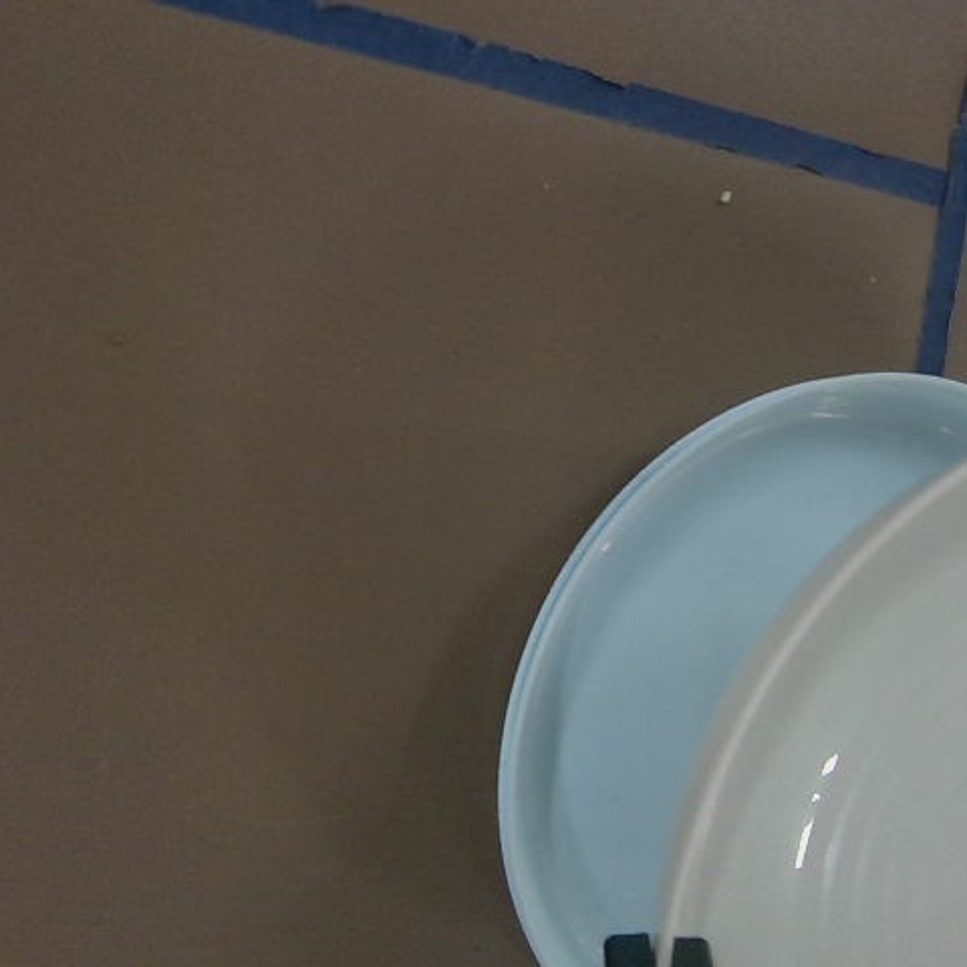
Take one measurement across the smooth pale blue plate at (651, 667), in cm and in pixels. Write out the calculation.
True span ~ 15.4 cm
Edge pixels: (508, 883), (888, 373)
Span in the image = sqrt((888 - 508)**2 + (883 - 373)**2) = 636 px
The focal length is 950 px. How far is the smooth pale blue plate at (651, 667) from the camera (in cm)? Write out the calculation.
Distance = focal length * true span / span in the image = 950 * 15.4 / 636 = 23.0 cm
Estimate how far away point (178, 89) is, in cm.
19.1
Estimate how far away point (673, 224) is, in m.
0.230
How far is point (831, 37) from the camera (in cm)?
23.9
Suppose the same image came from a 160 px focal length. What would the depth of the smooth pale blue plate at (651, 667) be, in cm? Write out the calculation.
Distance = focal length * true span / span in the image = 160 * 15.4 / 636 = 3.9 cm
